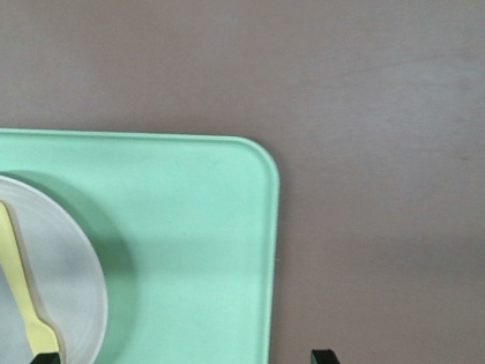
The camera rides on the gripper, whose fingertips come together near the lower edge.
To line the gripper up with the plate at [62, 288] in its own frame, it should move 113 mm to the left and 37 mm down.
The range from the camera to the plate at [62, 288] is 366 mm.
